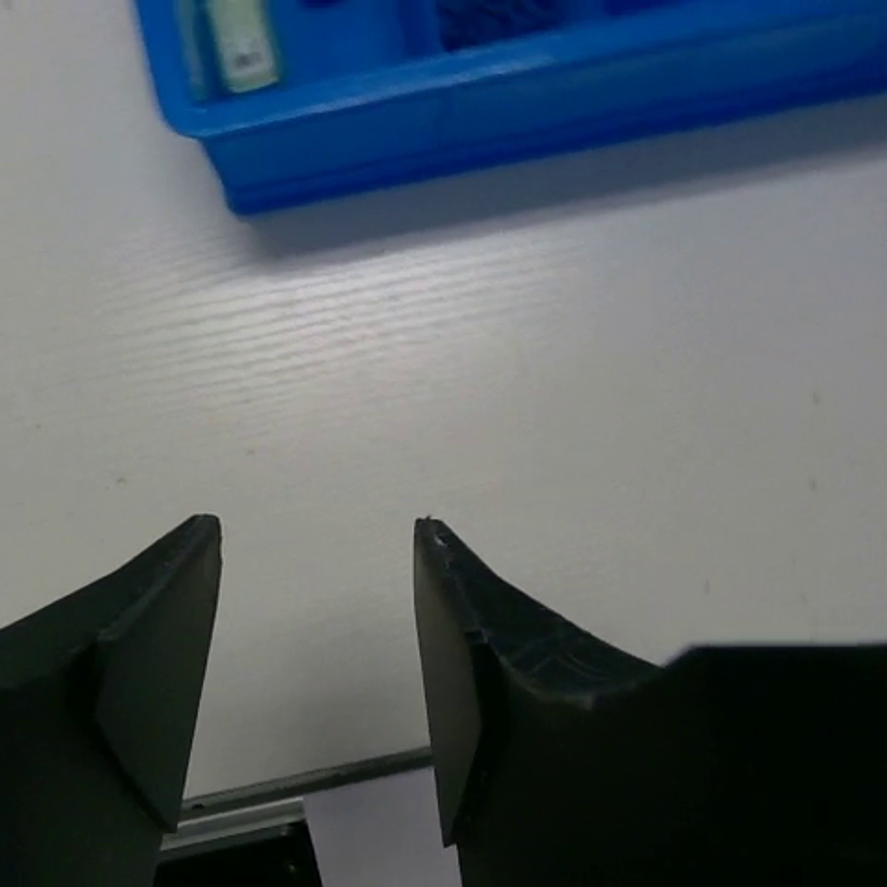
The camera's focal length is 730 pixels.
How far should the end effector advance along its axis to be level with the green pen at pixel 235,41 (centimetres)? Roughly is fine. around 23 cm
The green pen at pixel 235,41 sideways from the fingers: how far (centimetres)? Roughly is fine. left: 4 cm
